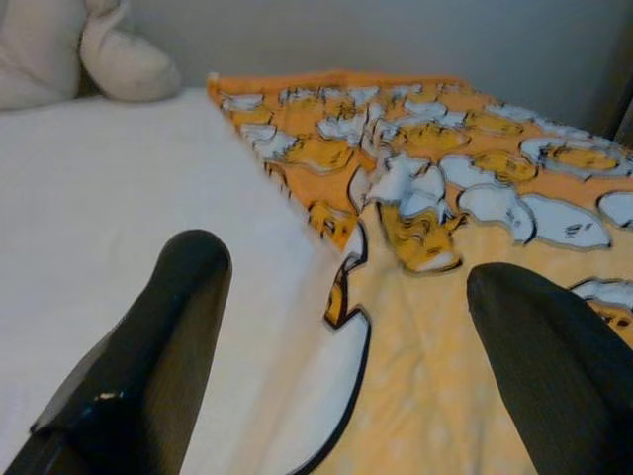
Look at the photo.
**Question:** Depth of the point at (x=534, y=126) from the viewer? Round it.
**Answer:** approximately 0.84 m

**Question:** How far apart are the point at (x=534, y=126) and the point at (x=429, y=101) in real space, point to point? Round it.
**Answer:** approximately 0.25 m

**Question:** Taking 0.7 m as the threshold, is the point at (x=503, y=214) beyond it from the camera? Write 1 for yes and 0 for no.
**Answer:** 0

**Question:** Which has the lower depth value, the point at (x=250, y=207) or the point at (x=429, y=101)?
**Answer:** the point at (x=250, y=207)

**Question:** The point at (x=398, y=207) or the point at (x=39, y=358), farther from camera?
**Answer:** the point at (x=398, y=207)

